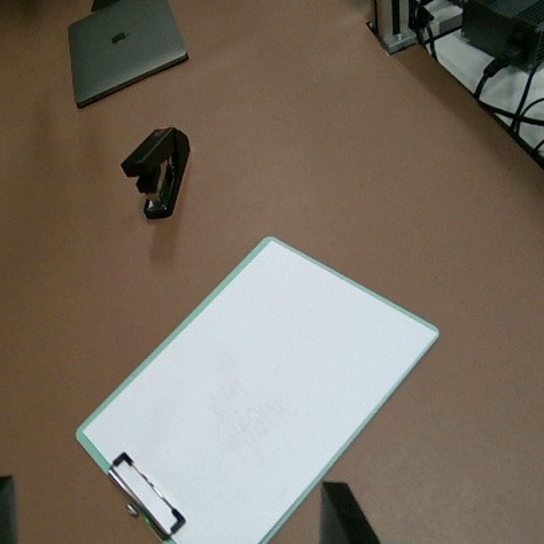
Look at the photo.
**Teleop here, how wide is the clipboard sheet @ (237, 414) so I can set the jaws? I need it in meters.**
Around 0.279 m

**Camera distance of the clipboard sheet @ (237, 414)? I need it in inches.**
Around 19.4 in

